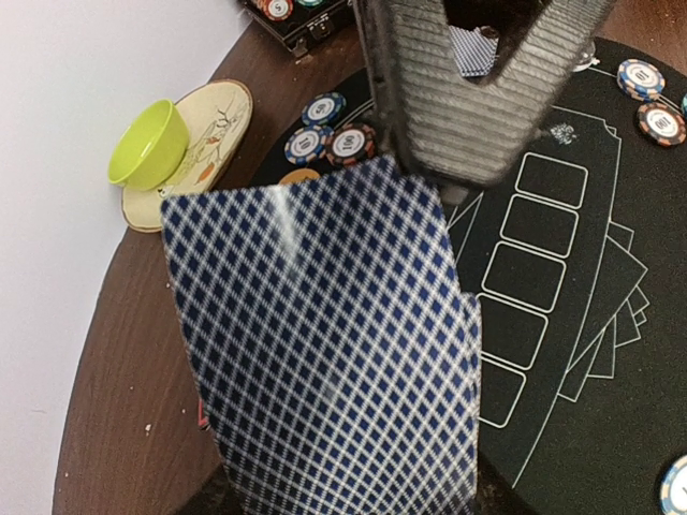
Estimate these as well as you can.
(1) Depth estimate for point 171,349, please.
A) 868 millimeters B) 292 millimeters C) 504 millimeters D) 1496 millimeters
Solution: B
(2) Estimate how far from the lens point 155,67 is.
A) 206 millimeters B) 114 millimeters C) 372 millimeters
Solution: C
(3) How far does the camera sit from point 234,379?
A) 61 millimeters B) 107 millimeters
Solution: A
